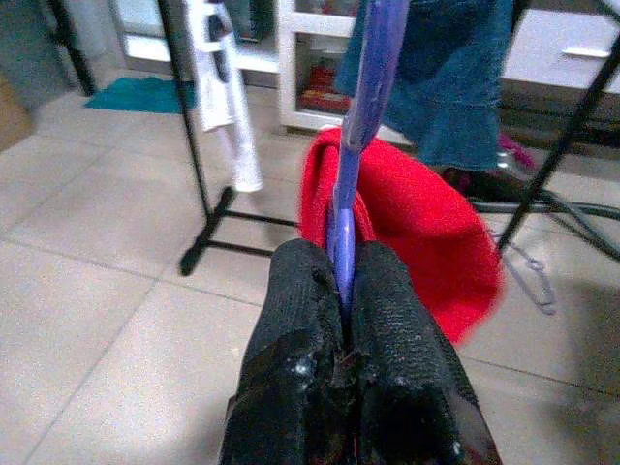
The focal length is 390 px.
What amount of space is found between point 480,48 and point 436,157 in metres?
0.191

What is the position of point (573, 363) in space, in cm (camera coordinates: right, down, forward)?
(58.4, 30.4, 87.2)

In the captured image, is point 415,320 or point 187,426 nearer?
point 415,320

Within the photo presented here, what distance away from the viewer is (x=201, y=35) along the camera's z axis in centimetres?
64.9

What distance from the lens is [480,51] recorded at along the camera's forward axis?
58.6 cm

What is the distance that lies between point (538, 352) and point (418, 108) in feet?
2.012

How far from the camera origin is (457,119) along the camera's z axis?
661 millimetres

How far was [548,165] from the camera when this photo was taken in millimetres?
782

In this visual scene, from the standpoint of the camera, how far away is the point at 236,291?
3.141 feet

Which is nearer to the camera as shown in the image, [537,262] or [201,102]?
[201,102]

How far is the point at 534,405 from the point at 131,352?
855mm

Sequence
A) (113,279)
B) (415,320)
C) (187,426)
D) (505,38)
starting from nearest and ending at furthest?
(415,320), (505,38), (187,426), (113,279)

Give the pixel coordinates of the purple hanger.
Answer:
(360,126)

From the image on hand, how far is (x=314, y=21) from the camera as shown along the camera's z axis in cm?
120.9

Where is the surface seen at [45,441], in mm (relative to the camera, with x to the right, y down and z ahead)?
(-485, 392, 722)

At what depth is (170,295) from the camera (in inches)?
37.32

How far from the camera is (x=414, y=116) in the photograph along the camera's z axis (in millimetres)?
754
